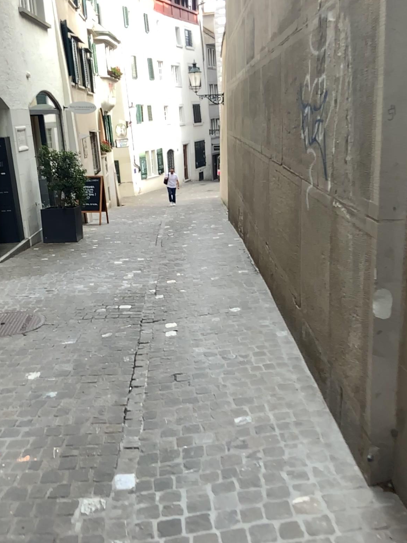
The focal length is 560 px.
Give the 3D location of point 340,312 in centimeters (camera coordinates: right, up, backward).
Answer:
(65, -20, -267)

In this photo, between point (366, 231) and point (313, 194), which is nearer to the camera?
point (366, 231)

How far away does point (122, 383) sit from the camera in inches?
140

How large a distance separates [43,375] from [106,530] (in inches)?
65.6

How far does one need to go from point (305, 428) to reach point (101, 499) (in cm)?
107

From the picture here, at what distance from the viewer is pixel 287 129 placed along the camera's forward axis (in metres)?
3.91

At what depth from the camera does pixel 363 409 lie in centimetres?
231

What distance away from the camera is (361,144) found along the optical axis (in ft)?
7.27

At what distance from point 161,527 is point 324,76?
86.4 inches

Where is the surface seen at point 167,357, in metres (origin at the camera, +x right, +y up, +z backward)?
(-0.26, -0.61, -3.95)

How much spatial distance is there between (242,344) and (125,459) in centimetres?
155

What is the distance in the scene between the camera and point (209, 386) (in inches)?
136

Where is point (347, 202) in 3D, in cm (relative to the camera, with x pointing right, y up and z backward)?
(63, 30, -242)

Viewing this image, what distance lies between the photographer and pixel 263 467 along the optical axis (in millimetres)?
2555

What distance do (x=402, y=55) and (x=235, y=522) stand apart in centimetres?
185

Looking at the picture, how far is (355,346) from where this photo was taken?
7.63 feet

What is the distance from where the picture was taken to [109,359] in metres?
3.95

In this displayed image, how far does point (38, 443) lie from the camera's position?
288 centimetres

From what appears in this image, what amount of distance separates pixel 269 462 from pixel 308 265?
1.24m
